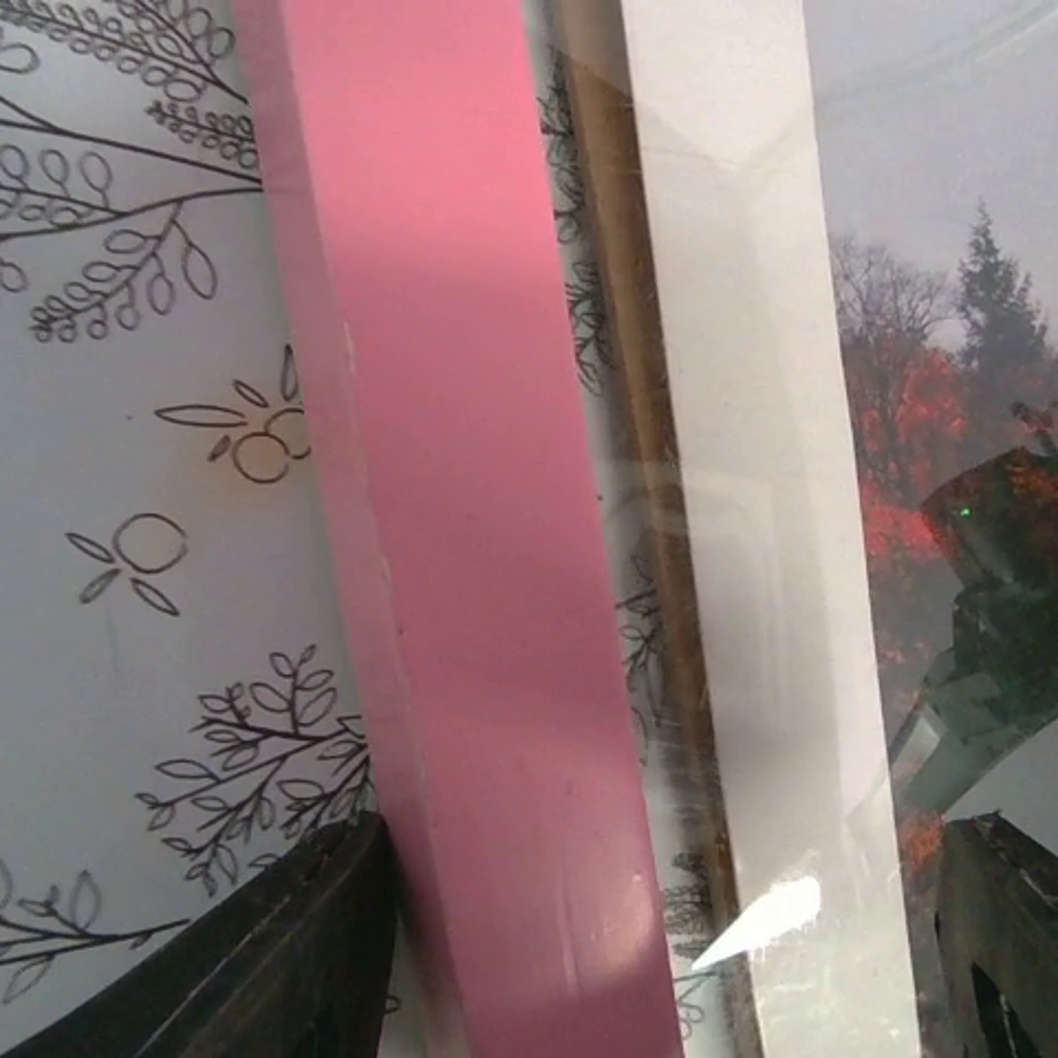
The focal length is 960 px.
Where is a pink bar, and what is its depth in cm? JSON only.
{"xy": [395, 82], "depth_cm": 7.8}
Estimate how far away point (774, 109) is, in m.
0.12
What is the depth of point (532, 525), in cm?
8.4
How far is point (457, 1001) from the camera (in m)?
0.09
